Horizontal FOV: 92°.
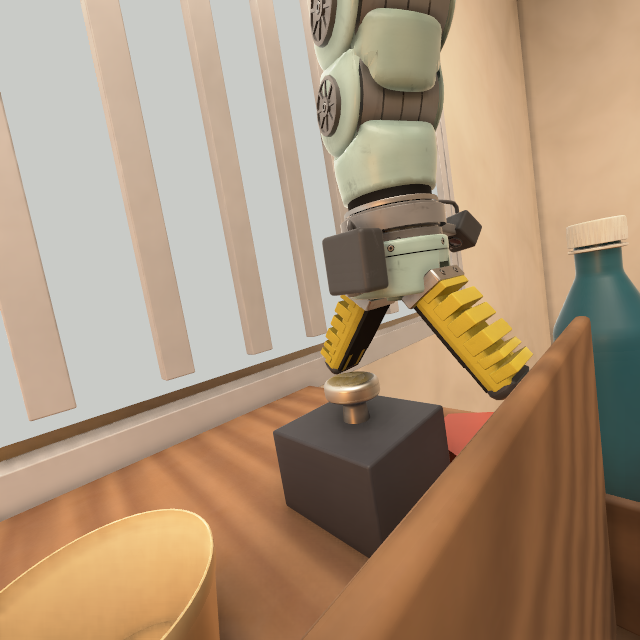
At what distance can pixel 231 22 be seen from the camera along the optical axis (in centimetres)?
48.2

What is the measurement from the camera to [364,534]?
0.17 metres

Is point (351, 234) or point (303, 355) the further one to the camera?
point (303, 355)

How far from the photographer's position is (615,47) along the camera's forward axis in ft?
5.57

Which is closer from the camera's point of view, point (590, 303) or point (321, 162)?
point (590, 303)

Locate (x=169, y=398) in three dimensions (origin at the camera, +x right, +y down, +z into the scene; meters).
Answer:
(-0.213, 0.111, 0.437)

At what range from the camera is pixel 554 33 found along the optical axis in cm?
186.0

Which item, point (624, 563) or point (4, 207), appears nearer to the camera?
point (624, 563)

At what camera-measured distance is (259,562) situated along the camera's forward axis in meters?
0.19

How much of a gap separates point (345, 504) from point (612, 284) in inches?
7.98

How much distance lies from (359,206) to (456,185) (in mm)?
1175

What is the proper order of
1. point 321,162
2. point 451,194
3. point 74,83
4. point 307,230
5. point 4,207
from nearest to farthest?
point 4,207 → point 74,83 → point 307,230 → point 321,162 → point 451,194

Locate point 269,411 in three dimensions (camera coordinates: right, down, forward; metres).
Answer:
(-0.072, 0.130, 0.439)

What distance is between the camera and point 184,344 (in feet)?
1.27

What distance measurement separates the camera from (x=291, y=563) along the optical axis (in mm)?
182

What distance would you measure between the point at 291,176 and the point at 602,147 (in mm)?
2262

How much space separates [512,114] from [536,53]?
59.1 cm

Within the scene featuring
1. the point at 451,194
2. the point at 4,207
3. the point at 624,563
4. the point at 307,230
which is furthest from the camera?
the point at 451,194

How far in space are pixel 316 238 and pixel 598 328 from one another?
0.47 m

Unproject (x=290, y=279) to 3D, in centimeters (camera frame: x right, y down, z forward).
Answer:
(-5.1, -7.1, 53.7)

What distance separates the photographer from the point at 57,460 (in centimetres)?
30.3

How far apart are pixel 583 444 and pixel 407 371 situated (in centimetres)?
80.4

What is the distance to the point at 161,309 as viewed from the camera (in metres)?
0.37
